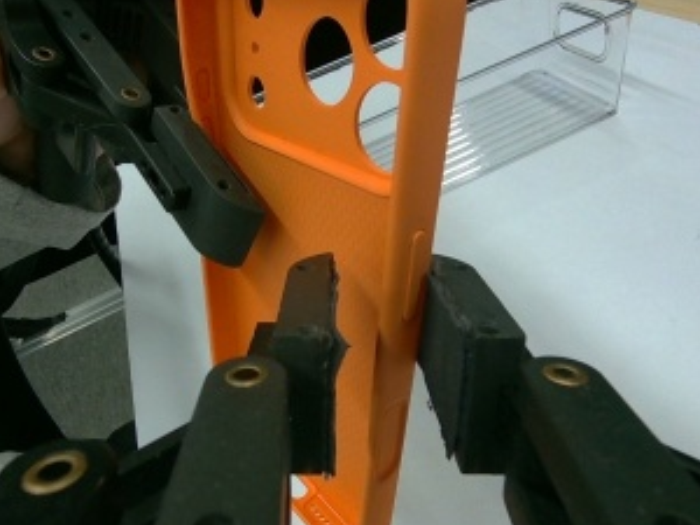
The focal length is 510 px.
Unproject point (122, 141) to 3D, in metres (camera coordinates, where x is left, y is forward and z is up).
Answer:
(0.060, 0.132, 0.032)

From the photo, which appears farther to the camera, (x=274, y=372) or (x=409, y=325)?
(x=409, y=325)

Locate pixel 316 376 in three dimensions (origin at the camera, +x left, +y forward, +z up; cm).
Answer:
(0.5, 7.3, -1.6)

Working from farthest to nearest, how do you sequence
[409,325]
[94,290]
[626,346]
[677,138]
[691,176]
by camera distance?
1. [94,290]
2. [677,138]
3. [691,176]
4. [626,346]
5. [409,325]

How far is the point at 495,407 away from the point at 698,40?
1.477ft

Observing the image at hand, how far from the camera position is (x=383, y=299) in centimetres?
9.4

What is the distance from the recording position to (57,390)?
45.11 inches

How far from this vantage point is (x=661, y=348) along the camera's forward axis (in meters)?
0.230

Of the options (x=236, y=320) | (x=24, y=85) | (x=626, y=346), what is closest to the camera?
(x=24, y=85)

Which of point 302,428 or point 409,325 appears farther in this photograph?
point 409,325

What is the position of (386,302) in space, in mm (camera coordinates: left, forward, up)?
(-7, 93, -7)

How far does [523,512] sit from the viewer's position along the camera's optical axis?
69 millimetres

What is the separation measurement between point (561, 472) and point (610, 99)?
37.6 centimetres

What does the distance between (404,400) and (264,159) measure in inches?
2.62

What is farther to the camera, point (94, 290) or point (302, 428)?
point (94, 290)

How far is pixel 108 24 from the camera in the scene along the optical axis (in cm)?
16.2

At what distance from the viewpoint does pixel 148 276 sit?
1.193ft

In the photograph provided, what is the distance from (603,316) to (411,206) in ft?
0.654

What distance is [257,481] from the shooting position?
5.2 centimetres

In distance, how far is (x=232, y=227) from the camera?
12.2 centimetres

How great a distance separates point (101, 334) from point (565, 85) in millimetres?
1196

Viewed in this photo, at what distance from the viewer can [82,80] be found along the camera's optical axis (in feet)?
0.438

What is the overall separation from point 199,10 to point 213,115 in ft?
0.083
